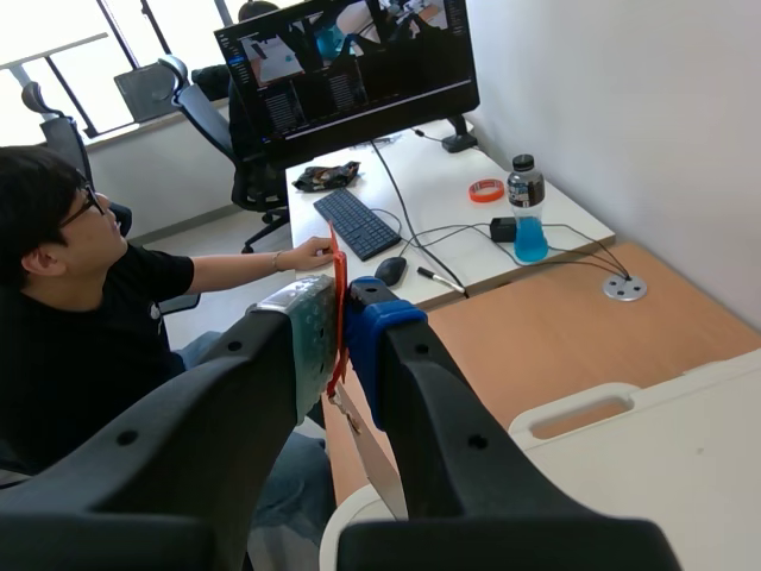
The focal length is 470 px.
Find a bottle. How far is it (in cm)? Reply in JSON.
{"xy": [527, 181], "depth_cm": 86.9}
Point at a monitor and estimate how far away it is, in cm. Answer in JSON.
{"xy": [331, 74], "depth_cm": 118.3}
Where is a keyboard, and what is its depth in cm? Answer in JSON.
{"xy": [363, 231], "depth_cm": 122.6}
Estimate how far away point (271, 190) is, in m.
2.535
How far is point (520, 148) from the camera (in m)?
1.360
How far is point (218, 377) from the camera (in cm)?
7.9
